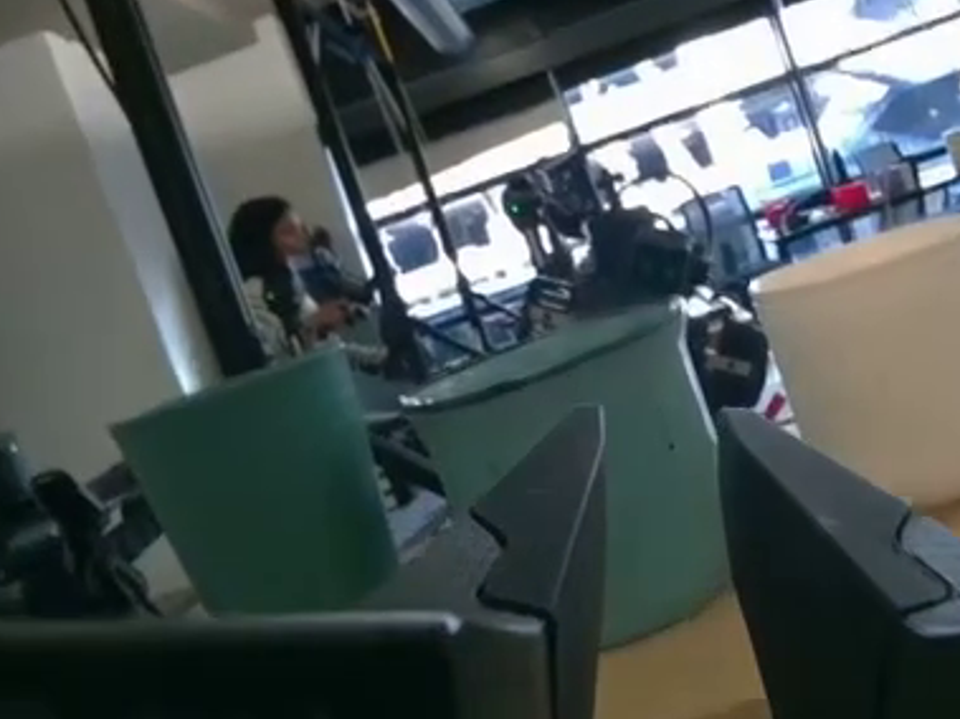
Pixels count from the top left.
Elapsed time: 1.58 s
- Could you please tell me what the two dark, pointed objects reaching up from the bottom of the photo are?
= They are the fingers of a gripper.
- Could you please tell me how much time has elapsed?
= The elapsed time is 1.58 s.
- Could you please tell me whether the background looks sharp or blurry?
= The background looks blurry.
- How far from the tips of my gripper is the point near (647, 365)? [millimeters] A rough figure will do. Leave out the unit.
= 152
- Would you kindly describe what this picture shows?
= A tilted view past two dark gripper fingers shows two green containers and a cream one on a tan surface, with a person, robotic equipment and bright windows in the background.
